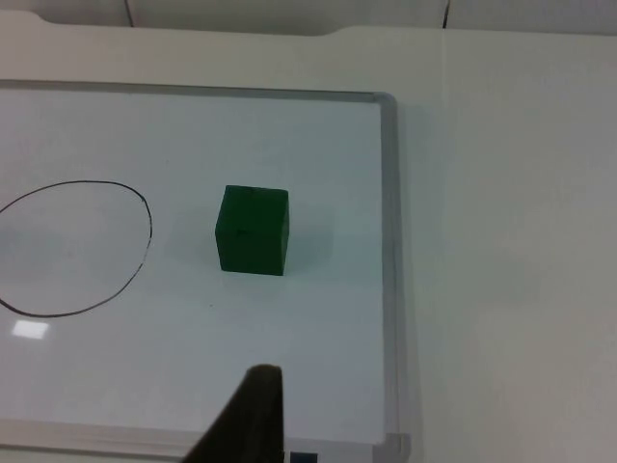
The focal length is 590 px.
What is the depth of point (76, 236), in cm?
49.7
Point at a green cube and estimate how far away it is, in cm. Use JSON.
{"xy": [253, 230], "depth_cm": 42.9}
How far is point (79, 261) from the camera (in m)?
0.48
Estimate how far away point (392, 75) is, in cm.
64.8
